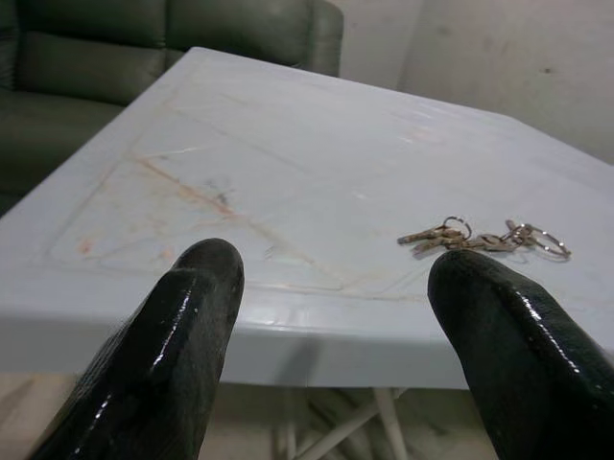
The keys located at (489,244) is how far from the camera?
0.316 meters
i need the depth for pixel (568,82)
0.959 meters
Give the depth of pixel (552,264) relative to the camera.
0.318 meters
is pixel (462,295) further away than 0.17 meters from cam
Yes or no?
no
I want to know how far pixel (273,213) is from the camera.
0.300 meters
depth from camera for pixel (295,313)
0.210 meters
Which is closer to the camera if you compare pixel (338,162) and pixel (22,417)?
pixel (338,162)
